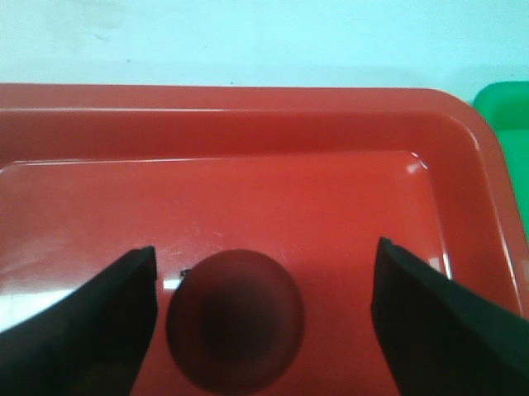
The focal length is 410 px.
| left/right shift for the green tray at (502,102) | 130mm right |
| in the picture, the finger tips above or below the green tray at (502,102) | below |
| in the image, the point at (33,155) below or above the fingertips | above |
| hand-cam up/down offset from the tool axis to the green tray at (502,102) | 34mm up |
